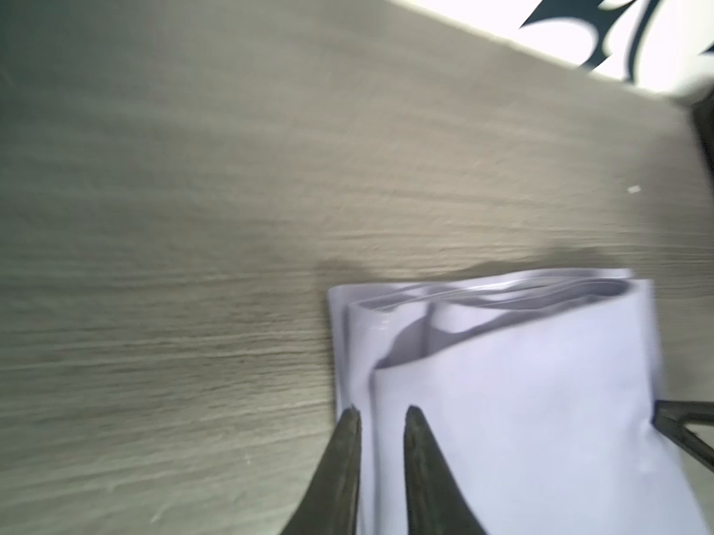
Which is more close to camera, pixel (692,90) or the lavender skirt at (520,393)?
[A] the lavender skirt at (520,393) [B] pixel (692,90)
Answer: [A]
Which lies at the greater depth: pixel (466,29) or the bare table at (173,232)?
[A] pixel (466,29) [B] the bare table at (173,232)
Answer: [A]
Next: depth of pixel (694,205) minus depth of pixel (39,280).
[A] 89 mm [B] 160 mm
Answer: [B]
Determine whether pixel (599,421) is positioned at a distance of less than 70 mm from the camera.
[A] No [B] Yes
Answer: [A]
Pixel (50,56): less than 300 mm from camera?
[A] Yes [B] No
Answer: [A]
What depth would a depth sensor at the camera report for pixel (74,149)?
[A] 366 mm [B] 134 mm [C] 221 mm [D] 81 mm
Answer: [B]
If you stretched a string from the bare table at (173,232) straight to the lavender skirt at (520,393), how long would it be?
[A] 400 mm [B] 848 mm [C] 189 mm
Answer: [C]
